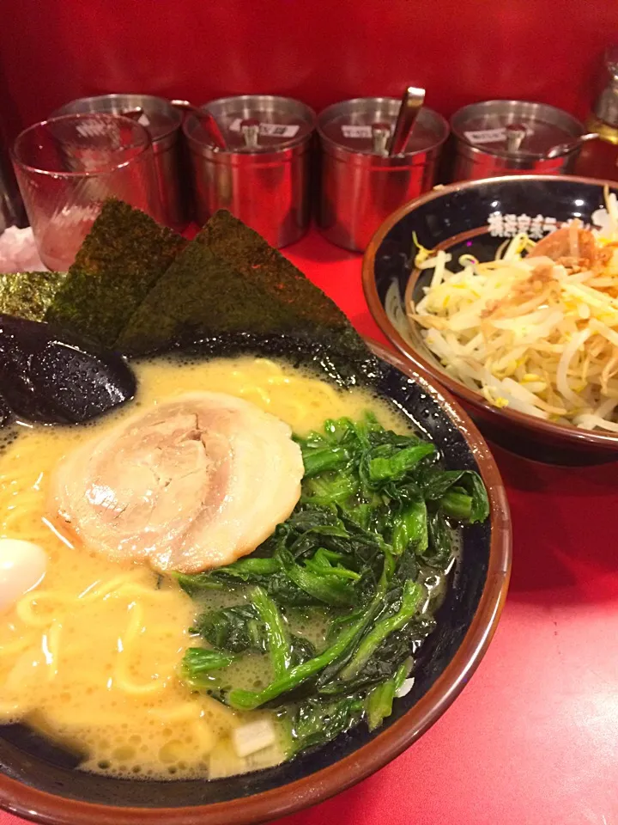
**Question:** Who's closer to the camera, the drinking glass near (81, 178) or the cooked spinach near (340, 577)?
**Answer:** Pretty sure it's the cooked spinach.

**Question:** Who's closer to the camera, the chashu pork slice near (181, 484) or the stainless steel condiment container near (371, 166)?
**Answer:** Pretty sure it's the chashu pork slice.

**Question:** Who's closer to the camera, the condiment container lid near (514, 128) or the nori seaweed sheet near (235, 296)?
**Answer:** Pretty sure it's the nori seaweed sheet.

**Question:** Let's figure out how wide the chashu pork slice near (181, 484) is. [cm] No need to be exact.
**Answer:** Roughly 7cm.

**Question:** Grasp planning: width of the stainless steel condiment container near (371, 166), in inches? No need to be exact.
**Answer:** Approximately 4in.

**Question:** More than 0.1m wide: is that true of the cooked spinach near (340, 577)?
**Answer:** no

